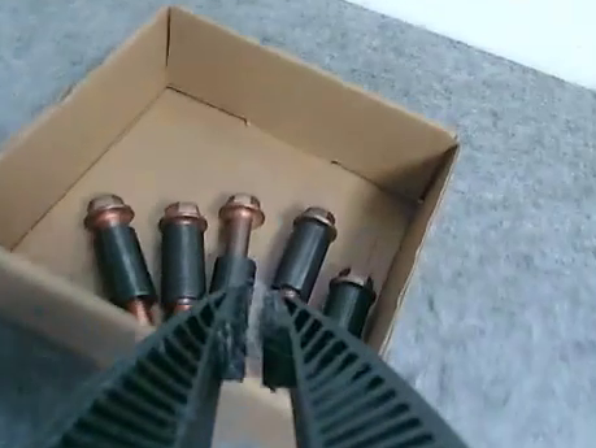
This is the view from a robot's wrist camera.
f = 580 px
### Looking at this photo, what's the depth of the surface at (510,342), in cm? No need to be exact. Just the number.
27

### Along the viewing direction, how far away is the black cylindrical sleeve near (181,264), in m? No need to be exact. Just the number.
0.24

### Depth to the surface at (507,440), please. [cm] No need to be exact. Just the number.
24

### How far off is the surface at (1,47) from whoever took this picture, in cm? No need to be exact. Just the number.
31

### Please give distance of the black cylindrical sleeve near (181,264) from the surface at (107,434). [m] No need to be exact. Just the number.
0.15

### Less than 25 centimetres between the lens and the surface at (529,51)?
No

